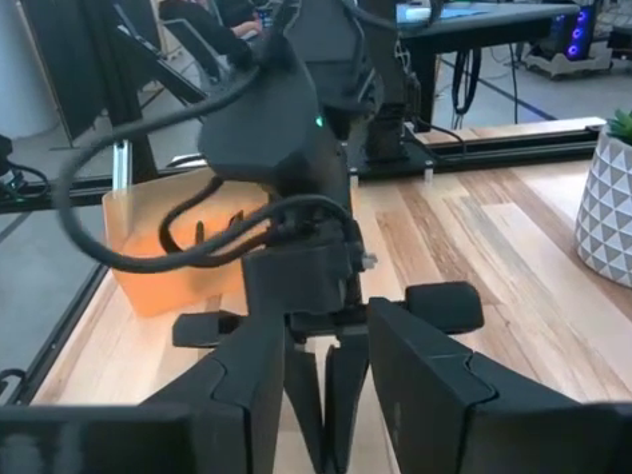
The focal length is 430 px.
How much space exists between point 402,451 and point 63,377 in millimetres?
358

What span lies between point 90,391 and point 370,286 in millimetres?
265

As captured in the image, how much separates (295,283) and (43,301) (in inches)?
81.74

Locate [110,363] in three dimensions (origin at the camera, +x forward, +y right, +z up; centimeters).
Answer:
(35.9, -17.7, -10.9)

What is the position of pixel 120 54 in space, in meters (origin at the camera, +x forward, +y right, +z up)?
(0.533, -0.249, 0.233)

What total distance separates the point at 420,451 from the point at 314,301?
5.43 inches

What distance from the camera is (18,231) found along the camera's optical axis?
8.050 feet

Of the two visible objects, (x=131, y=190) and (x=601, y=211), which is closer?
(x=601, y=211)

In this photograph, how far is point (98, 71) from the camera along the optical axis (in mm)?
537

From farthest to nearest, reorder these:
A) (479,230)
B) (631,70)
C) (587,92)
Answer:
(631,70)
(587,92)
(479,230)

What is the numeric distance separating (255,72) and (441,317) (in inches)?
6.16

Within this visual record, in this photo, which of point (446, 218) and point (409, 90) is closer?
point (446, 218)

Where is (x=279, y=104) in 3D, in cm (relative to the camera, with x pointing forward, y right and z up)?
(20.3, -1.7, 6.2)

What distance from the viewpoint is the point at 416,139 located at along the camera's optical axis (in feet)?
2.22

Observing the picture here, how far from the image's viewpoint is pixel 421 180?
628 millimetres

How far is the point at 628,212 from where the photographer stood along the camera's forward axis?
15.02 inches

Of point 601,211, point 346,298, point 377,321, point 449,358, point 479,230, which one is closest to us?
point 449,358

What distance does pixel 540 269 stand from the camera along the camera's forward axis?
0.44 metres

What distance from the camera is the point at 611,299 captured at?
0.40 meters

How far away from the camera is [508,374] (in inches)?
2.70

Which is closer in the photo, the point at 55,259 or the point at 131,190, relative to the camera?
the point at 131,190

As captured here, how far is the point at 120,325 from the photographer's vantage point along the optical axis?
400mm

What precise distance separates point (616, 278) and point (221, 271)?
0.36 metres
